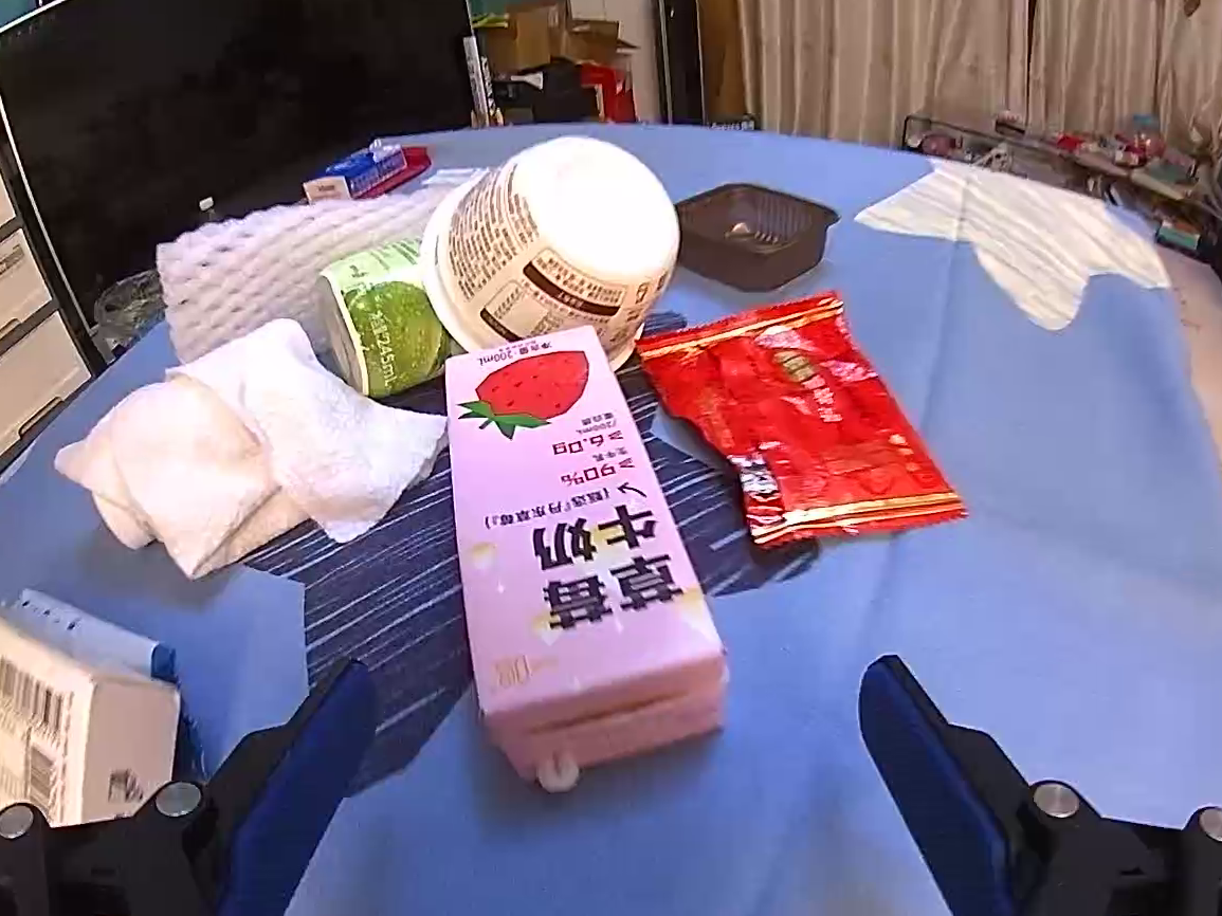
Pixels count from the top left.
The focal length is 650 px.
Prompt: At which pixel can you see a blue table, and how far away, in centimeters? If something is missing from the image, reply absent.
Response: <991, 602>, 15.7 centimetres

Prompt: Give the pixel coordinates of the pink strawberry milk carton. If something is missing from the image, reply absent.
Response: <576, 539>

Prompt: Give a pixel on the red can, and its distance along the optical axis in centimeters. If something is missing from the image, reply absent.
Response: absent

